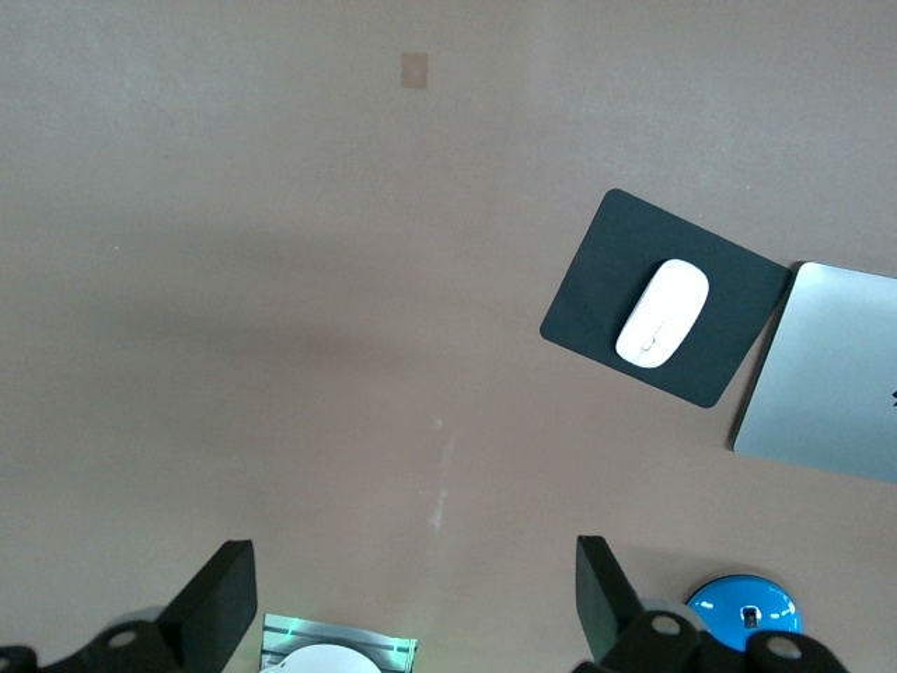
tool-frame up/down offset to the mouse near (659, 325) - Up: 46 millimeters
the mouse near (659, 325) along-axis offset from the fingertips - 369 millimeters
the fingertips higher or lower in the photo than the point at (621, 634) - Higher
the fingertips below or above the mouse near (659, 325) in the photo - Below
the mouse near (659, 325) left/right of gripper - Right
